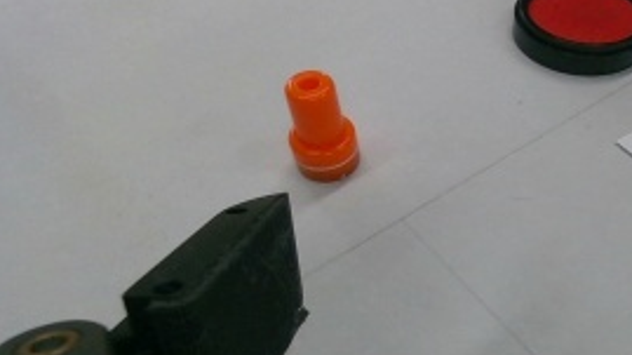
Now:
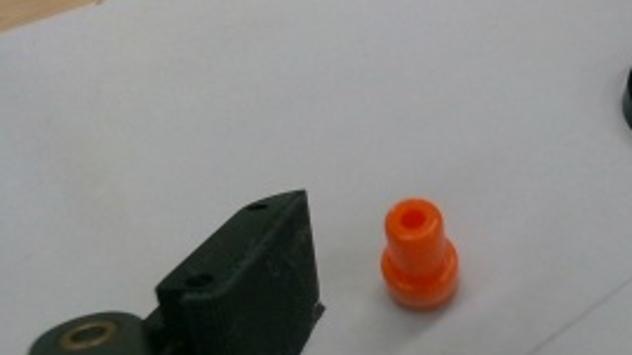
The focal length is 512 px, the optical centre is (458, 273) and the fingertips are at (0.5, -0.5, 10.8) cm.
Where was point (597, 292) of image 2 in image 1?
[480, 164]
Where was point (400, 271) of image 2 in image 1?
[305, 139]
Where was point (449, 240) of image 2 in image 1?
[347, 118]
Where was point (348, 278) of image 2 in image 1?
[263, 160]
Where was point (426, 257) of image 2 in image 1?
[324, 121]
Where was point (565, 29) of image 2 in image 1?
out of view
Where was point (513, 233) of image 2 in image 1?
[410, 123]
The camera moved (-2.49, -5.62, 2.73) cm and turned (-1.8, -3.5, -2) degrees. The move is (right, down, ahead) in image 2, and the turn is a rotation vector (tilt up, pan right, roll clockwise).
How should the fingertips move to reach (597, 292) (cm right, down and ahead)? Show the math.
Same point in image 1: (480, 164)
Lens distortion: small
Corrected for the turn = (480, 164) rotated by (1.8, 3.5, 2) degrees = (516, 148)
Disparity in y = 148 − 292 = -144 px
Pixels from centre = 148 − 273 = -125 px
Depth = (focal length × move down − pixels from centre × move ahead) / disparity = (512 × (-5.62) − (-125) × 2.73) / (-144) = (-2877.44 − (-341.25)) / (-144) = -2536.19 / (-144) = 17.6 cm
Right of the camera = (x − centre x) × depth / focal length = (597 − 458) × 17.6 / 512 = 4.8 cm
Down from the camera = (y − centre y) × depth / focal length = (292 − 273) × 17.6 / 512 = 0.7 cm
From the fingertips = (right, down, depth) − fingertips = (4.8, 0.7, 17.6) − (0.5, -0.5, 10.8) = (4.3, 1.2, 6.8) cm
Between the fingers? no
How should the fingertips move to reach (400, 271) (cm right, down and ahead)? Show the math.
Same point in image 1: (305, 139)
Lens distortion: small
Corrected for the turn = (305, 139) rotated by (1.8, 3.5, 2) degrees = (342, 119)
Disparity in y = 119 − 271 = -152 px
Pixels from centre = 119 − 273 = -154 px
Depth = (focal length × move down − pixels from centre × move ahead) / disparity = (512 × (-5.62) − (-154) × 2.73) / (-152) = (-2877.44 − (-420.42)) / (-152) = -2457.02 / (-152) = 16.2 cm
Right of the camera = (x − centre x) × depth / focal length = (400 − 458) × 16.2 / 512 = -1.8 cm
Down from the camera = (y − centre y) × depth / focal length = (271 − 273) × 16.2 / 512 = -0.1 cm
From the fingertips = (right, down, depth) − fingertips = (-1.8, -0.1, 16.2) − (0.5, -0.5, 10.8) = (-2.3, 0.4, 5.4) cm
Between the fingers? no
